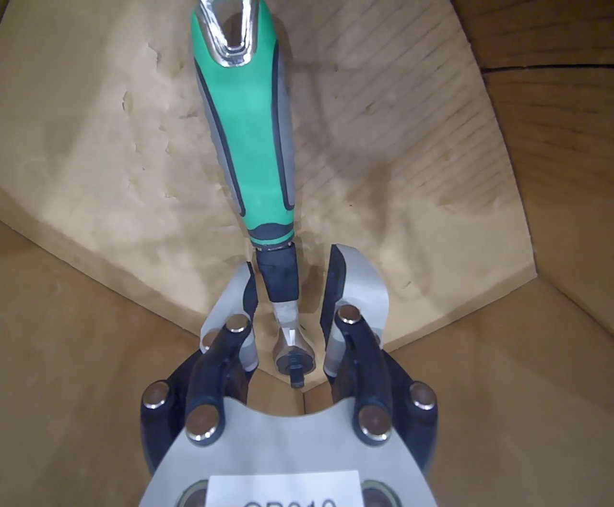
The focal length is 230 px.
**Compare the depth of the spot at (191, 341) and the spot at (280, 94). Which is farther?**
the spot at (191, 341)

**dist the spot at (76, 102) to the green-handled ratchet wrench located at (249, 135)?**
8.8cm

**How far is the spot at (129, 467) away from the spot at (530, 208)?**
25.1cm

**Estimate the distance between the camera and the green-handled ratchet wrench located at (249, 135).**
7.9cm

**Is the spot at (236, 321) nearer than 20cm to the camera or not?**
yes

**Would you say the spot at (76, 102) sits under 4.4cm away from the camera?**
no

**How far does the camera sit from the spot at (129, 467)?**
10.6cm

